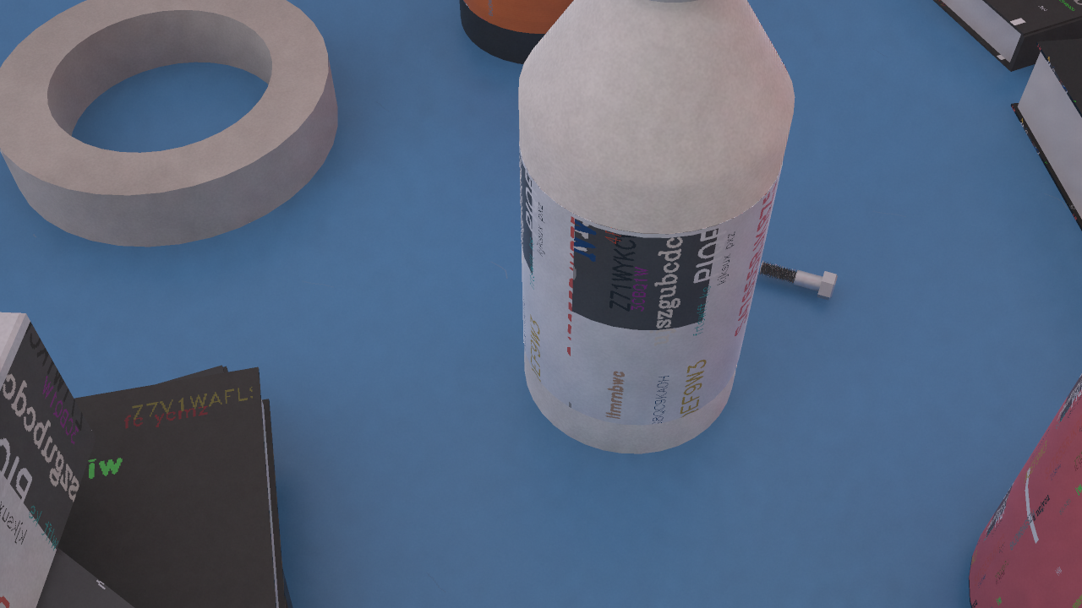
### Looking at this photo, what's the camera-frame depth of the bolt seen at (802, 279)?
35.7cm.

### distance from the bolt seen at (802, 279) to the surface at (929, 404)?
5.5cm.

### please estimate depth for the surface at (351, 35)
44.5cm.

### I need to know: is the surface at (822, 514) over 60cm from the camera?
Nope.

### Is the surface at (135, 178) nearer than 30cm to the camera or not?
Nope.

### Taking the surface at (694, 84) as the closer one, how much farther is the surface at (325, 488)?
8.3cm.

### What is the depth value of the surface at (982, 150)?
40.3cm.

